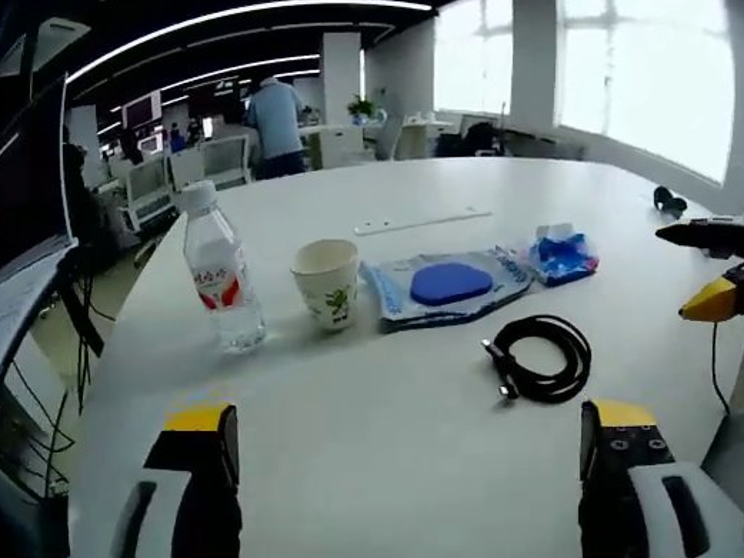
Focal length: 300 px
Query: Seen from the camera, does the flat white strip have to move closer or farther to get over to the paper cup?
Result: Closer.
Query: If the paper cup is the reference, is the blue tissue pack closer to the camera or farther away?
Result: Farther.
Query: Left or right: which way does the blue tissue pack travel to reach the paper cup in this shot?
Result: Left.
Query: With the gripper fingers opening to 10 centimeters, is the paper cup too wide to fit between them? Return a boolean.
Result: False
Query: Someone wants to drag the flat white strip to the blue tissue pack. Do they drag it right or left in the picture?
Result: Right.
